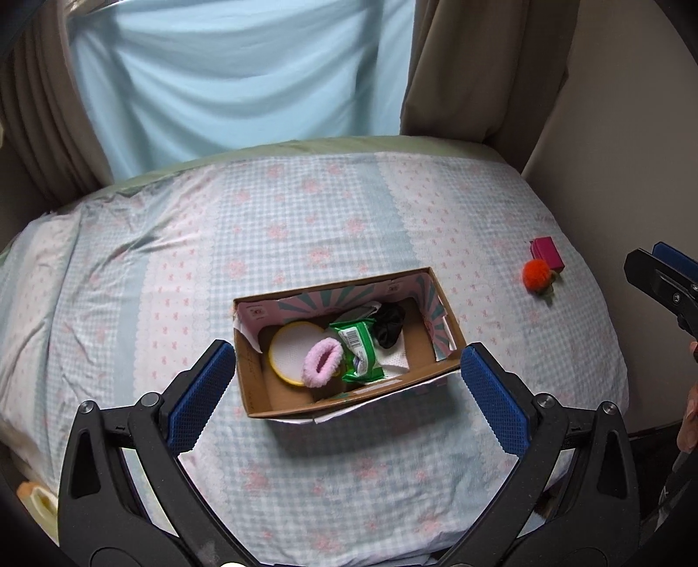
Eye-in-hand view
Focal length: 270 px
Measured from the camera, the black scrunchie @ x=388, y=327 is 0.420 metres away.
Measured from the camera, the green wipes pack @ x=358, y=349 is 0.384 metres away.
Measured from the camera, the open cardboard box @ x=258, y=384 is 0.352 metres away.
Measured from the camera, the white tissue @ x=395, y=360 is 0.414 metres away.
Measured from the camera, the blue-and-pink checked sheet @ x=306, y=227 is 0.576 metres away.
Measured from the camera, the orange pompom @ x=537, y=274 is 0.493 metres away.
